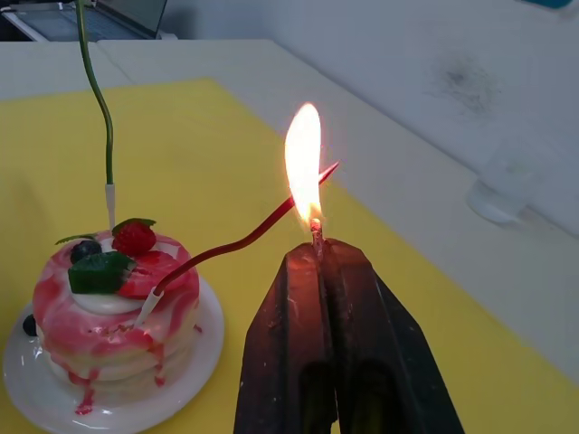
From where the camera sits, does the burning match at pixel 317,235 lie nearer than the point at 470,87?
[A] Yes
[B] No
A
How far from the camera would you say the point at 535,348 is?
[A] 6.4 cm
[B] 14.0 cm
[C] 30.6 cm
C
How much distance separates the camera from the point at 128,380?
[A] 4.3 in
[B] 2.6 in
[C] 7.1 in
C
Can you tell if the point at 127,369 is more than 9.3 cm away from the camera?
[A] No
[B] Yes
B
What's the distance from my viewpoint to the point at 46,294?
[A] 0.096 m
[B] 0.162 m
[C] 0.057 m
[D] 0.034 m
B
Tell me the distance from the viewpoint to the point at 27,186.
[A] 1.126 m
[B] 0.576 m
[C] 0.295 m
C
